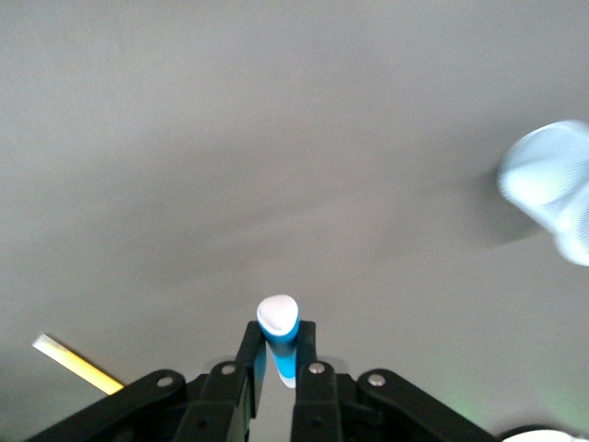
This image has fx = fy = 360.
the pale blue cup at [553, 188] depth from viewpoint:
33.5 cm.
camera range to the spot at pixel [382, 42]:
27.8 cm.
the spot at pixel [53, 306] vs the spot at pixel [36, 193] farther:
The spot at pixel [53, 306].
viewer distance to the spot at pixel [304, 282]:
39.2 cm.
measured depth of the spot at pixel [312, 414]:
9.0 cm.
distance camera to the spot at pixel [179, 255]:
37.0 cm.
